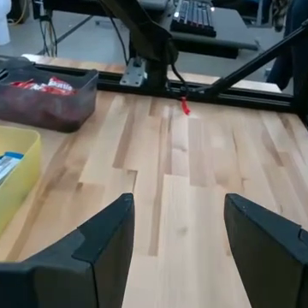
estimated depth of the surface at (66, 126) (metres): 0.522
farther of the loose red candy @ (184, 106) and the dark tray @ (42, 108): loose red candy
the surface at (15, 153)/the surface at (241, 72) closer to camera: surface at (15, 153)
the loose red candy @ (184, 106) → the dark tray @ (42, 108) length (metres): 0.315
